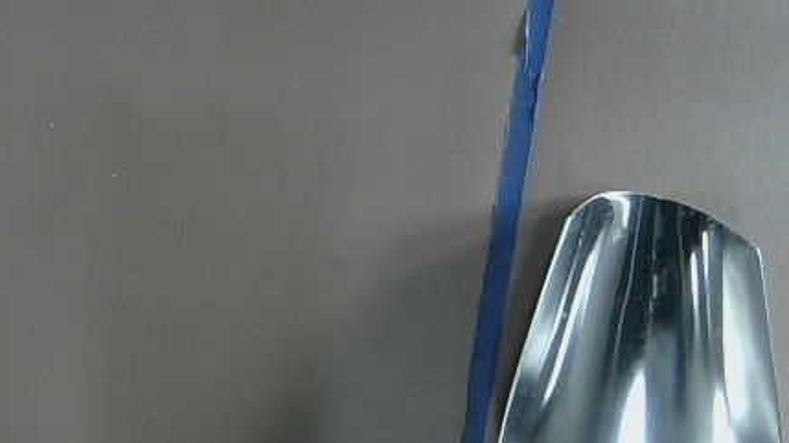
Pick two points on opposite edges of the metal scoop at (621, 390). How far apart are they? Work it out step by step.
True span ~ 9.3 cm
Edges: (512, 390), (775, 390)
Apparent span = 775 - 512 = 263 px
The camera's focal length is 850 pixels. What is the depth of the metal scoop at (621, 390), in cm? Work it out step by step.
Distance from the camera = focal length * true span / apparent span = 850 * 9.3 / 263 = 30.1 cm
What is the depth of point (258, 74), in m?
0.338
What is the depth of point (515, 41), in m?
0.330
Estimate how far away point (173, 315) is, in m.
0.342
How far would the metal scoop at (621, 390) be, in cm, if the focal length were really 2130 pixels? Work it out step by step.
Distance from the camera = focal length * true span / apparent span = 2130 * 9.3 / 263 = 75.3 cm
